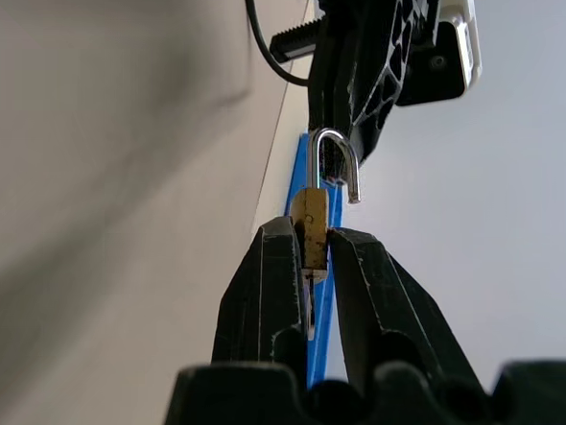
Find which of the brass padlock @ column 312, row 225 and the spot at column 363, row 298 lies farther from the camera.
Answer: the brass padlock @ column 312, row 225
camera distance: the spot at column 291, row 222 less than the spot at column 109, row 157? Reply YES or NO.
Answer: YES
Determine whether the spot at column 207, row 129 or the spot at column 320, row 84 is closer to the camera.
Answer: the spot at column 320, row 84
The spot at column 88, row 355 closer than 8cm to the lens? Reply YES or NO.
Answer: NO
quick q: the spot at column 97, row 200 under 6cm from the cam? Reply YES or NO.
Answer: NO
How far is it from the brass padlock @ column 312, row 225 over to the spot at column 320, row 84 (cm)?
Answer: 5.8cm
